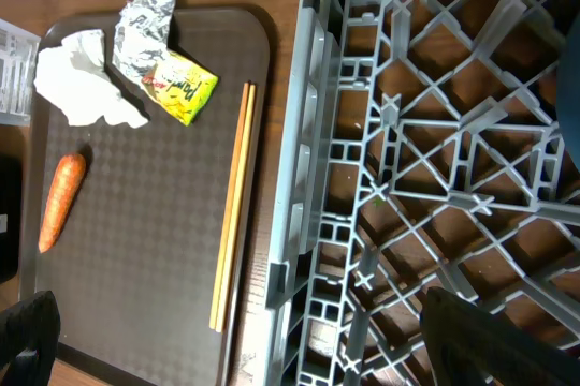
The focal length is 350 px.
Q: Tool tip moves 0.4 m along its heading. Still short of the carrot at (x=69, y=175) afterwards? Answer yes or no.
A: No.
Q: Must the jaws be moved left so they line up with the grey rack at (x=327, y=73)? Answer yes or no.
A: No.
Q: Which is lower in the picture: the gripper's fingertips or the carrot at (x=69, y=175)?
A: The gripper's fingertips.
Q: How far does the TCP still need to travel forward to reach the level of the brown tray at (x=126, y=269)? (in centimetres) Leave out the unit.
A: 24.4
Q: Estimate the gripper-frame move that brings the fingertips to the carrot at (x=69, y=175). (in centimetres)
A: left 19.7, then down 7.4, then forward 28.7
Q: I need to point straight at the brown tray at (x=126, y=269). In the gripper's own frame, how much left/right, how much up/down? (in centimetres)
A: left 13.3, then down 17.0
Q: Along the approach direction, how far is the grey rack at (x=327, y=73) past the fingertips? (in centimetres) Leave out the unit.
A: 19.4
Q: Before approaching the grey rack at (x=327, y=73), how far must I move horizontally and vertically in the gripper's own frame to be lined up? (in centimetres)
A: right 5.9, then up 4.4
